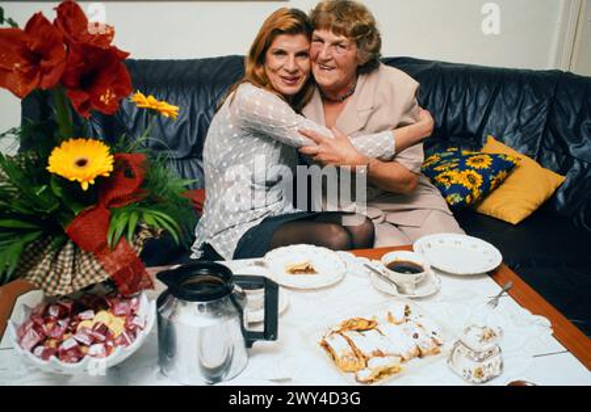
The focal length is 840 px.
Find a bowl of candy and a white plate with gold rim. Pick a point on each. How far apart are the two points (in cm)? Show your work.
Bowl of candy: pixel (82, 331), depth ≈ 139.3 cm
White plate with gold rim: pixel (459, 253), depth ≈ 188.6 cm
Difference across the image ≈ 73.2 cm
Depth difference = 188.6 - 139.3 = 49.3 cm
Total distance = sqrt(difference across the image^2 + depth difference^2) = sqrt(73.2^2 + 49.3^2) = 88.3 cm
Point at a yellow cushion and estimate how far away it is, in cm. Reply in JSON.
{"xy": [519, 186], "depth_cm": 269.4}
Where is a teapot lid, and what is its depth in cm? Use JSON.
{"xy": [198, 281], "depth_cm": 144.4}
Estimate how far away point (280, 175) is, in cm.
229.2
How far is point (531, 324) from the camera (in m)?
1.611
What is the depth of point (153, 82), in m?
2.756
